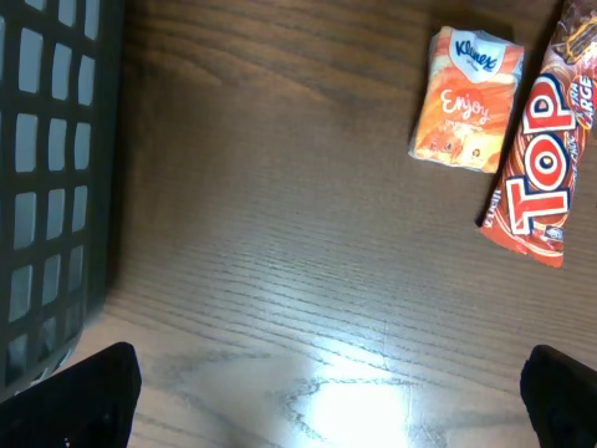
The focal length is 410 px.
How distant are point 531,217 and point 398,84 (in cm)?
11.6

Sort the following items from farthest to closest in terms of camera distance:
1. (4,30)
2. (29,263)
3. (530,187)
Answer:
(530,187) → (29,263) → (4,30)

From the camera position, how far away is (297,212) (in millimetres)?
277

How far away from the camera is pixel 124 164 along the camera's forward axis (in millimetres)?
291

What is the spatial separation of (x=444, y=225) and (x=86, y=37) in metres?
0.237

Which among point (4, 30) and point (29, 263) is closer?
point (4, 30)

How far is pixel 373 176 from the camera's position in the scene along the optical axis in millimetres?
266

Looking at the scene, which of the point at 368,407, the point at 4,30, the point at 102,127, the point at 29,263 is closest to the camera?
the point at 4,30

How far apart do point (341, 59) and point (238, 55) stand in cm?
6.8

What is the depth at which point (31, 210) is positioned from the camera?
0.202 m

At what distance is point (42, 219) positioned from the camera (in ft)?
0.692

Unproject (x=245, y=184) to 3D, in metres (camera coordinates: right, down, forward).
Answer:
(-0.035, -0.027, 0.280)

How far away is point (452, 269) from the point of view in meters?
0.266

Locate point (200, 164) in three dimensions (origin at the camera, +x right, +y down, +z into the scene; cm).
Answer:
(-6.6, -4.1, 28.3)

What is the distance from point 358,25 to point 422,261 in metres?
0.159

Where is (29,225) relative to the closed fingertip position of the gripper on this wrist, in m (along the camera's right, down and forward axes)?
(-0.134, -0.033, 0.106)

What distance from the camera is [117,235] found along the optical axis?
300 mm

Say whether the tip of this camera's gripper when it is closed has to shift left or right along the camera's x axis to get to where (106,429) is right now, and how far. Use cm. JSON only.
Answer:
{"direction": "left", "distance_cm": 4.7}

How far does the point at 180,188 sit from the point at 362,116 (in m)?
0.134

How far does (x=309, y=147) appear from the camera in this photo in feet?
0.885

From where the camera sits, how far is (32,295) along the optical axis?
0.693 feet

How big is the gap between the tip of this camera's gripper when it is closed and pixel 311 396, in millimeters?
220

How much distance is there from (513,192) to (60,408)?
0.236 m

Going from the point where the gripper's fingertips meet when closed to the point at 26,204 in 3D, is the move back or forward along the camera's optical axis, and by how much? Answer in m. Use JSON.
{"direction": "forward", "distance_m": 0.102}

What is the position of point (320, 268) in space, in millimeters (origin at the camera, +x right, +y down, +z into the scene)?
(16, 31, 280)

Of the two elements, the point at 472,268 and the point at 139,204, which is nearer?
the point at 472,268

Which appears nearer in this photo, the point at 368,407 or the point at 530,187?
the point at 530,187
